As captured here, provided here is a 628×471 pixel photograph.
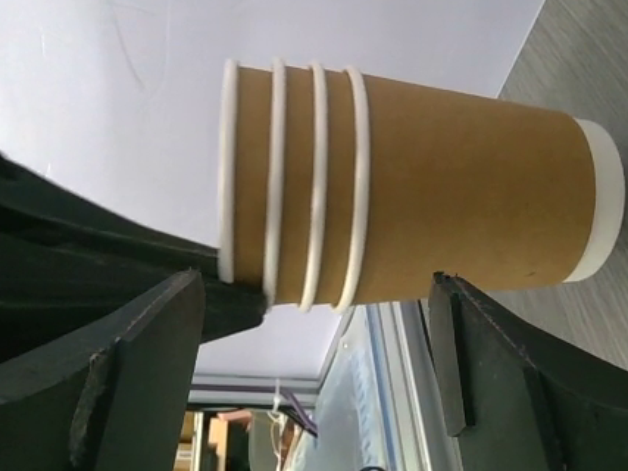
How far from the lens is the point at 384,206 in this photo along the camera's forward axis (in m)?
0.17

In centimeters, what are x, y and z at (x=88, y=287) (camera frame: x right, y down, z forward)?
(-5.5, 1.3, 14.2)

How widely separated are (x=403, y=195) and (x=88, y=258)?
0.285 ft

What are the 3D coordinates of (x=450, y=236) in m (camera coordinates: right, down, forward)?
(0.042, 0.000, 0.174)

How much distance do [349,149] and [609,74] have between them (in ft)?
0.45

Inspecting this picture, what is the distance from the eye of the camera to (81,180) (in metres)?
0.46

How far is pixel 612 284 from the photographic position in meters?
0.22

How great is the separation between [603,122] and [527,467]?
0.19 m

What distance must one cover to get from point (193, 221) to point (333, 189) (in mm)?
355

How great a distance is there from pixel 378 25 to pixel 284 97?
23.4 centimetres

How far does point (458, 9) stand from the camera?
36.4 cm

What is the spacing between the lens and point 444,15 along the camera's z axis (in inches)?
14.47

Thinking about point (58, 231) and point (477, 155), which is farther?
point (477, 155)

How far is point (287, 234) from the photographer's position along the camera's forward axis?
0.17 m

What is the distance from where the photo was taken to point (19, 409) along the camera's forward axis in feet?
0.21

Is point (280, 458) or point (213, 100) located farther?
point (280, 458)

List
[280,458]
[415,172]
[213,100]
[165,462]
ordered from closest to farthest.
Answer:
[165,462] < [415,172] < [213,100] < [280,458]

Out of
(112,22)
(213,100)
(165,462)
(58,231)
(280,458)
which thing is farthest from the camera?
(280,458)

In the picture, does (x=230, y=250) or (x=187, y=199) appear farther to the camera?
(x=187, y=199)

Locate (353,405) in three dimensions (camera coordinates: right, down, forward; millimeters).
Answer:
(37, 158, 542)

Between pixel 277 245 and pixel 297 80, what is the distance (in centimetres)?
5.0

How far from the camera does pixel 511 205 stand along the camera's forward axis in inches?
6.87

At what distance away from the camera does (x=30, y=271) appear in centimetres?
13.4
